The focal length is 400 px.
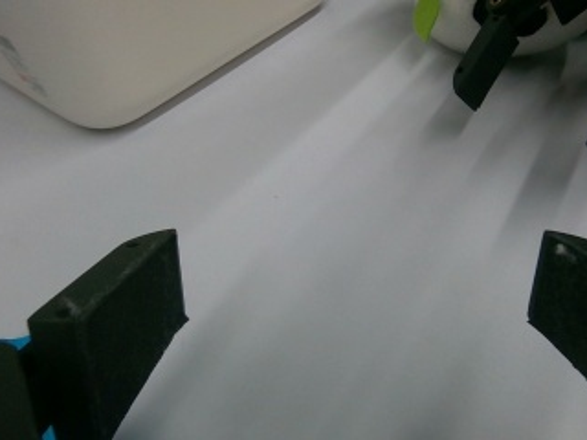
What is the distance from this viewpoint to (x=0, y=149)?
10.13 inches

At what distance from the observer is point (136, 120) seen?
0.264 m

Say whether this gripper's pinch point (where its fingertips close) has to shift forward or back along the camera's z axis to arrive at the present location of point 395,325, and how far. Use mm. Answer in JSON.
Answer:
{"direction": "forward", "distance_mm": 46}

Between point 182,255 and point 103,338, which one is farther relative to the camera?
point 182,255

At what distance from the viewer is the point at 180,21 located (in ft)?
0.792

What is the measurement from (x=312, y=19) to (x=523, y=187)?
0.228m

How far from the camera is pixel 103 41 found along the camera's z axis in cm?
21.3

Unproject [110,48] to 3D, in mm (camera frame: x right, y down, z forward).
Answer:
(-97, -92, 219)

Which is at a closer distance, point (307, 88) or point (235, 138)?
point (235, 138)

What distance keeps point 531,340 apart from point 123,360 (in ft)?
0.480

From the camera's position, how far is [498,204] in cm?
19.2

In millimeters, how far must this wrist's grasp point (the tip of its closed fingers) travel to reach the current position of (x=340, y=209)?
89

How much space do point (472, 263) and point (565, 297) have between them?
0.306 ft

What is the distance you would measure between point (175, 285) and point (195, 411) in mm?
77

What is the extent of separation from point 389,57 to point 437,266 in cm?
17.8

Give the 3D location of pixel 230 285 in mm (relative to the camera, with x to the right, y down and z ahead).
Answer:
(-28, 29, 179)

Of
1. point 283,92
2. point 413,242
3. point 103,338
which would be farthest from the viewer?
point 283,92

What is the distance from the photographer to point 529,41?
0.781 feet

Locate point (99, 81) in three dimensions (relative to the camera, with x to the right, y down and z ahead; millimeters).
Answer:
(-105, -76, 224)

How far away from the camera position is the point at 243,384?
15.1cm

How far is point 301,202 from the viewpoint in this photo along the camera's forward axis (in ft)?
0.675

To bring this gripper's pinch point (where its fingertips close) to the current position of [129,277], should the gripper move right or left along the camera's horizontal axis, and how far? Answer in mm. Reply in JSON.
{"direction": "left", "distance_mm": 47}

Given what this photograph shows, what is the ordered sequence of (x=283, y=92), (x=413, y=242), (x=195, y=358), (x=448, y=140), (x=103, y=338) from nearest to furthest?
(x=103, y=338)
(x=195, y=358)
(x=413, y=242)
(x=448, y=140)
(x=283, y=92)

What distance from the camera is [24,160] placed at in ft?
0.815

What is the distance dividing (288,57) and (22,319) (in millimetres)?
232

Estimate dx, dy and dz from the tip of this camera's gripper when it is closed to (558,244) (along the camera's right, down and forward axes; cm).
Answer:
(4.1, -0.2, -2.9)

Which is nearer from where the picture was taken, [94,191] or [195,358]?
[195,358]
